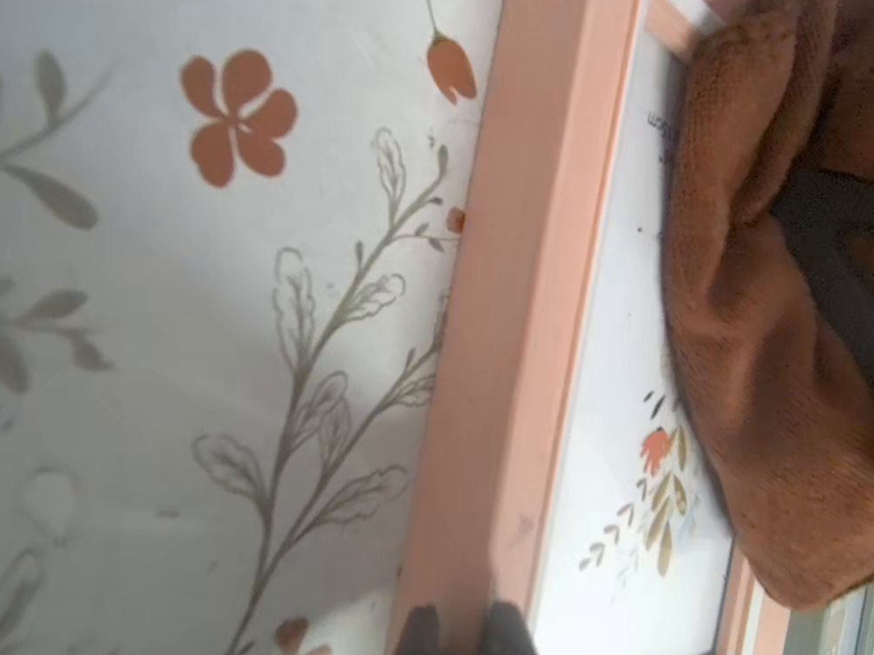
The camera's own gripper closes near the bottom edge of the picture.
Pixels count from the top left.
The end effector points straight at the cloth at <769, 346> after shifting 69 millimetres right and 16 millimetres up.
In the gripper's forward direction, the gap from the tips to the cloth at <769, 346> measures 58 millimetres.
